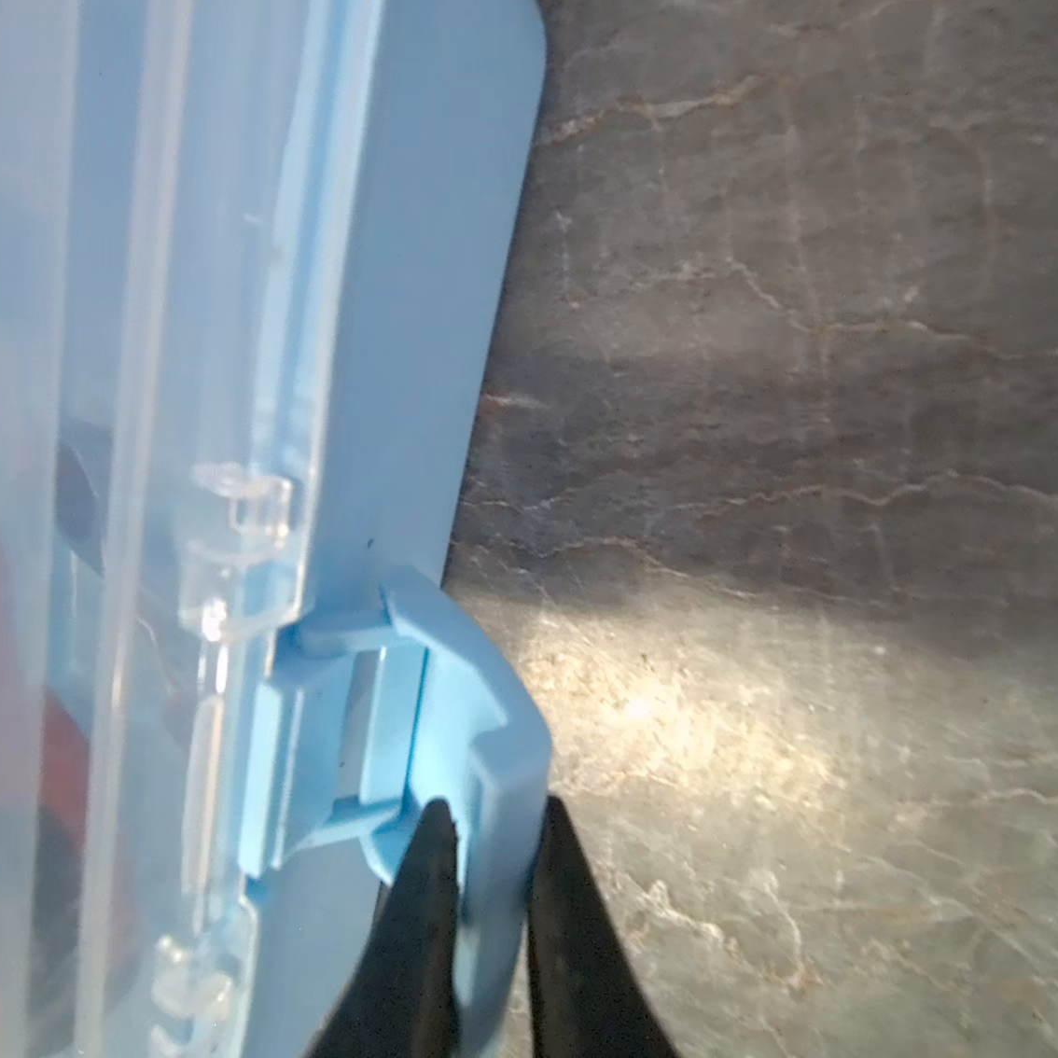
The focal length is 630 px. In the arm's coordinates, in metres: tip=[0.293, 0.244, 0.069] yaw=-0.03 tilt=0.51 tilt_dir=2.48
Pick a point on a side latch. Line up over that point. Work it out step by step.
Side latch: pixel (458, 696)
Spot straight below the gripper: (585, 677)
Offset right in the picture ≈ -0.003 m
Offset up in the picture ≈ 0.022 m, after correcting for the viewing angle (in raw pixels, the point is below the landing spot)
Picture right, in the arm's axes = (cos(yaw), sin(yaw)) = (cos(-0.03), sin(-0.03)) = (1.000, -0.030)
Picture up, in the arm's axes = (-sin(yaw), cos(yaw)) = (0.030, 1.000)
Move = offset right · picture right + offset up · picture up = -0.003 · (1.000, -0.030) + 0.022 · (0.030, 1.000) = (-0.002, 0.022) m
Goal = tip + move = (0.293, 0.244) + (-0.002, 0.022) = (0.291, 0.266) m
Length of the move = √((-0.002)² + 0.022²) = 0.022 m
Already lined up (within 0.02 m)? 0.022 ≥ 0.02, so no
